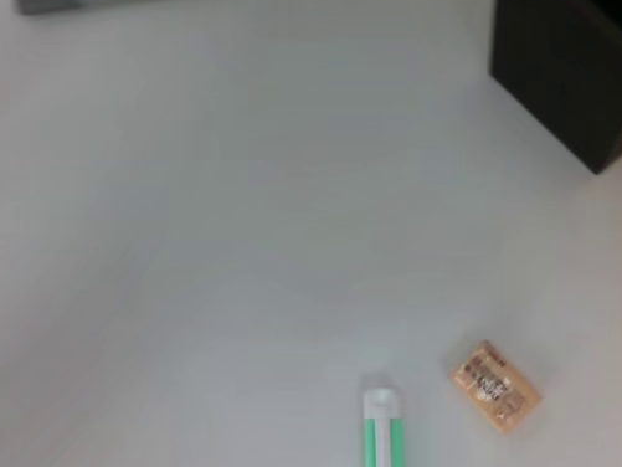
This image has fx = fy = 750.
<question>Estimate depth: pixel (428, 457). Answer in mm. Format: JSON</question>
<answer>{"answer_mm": 310}</answer>
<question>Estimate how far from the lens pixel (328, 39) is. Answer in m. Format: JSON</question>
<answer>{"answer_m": 0.373}</answer>
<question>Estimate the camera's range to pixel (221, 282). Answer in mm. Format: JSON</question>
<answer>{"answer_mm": 348}</answer>
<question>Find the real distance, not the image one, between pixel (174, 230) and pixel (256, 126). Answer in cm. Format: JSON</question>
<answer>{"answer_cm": 6.4}</answer>
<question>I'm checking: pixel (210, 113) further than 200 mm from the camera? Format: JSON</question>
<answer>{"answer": true}</answer>
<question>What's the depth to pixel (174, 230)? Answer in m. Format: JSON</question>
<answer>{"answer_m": 0.360}</answer>
